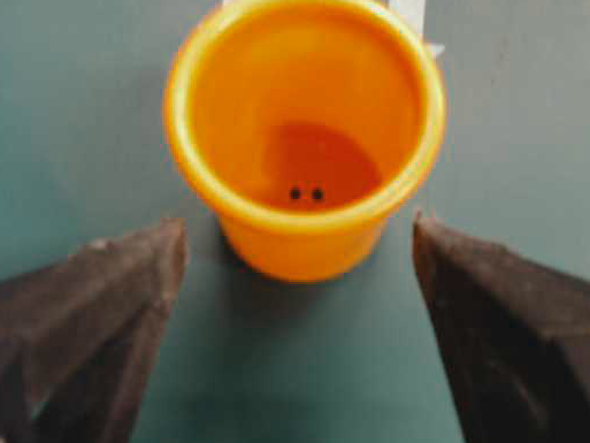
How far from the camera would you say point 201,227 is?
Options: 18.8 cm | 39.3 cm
18.8 cm

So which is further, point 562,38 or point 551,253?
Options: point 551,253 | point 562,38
point 562,38

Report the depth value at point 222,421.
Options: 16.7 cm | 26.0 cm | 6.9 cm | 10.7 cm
16.7 cm

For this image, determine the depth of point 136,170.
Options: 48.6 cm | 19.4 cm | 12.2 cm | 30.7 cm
19.4 cm

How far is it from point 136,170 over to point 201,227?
2.4 cm

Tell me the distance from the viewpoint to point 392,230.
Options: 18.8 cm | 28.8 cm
18.8 cm

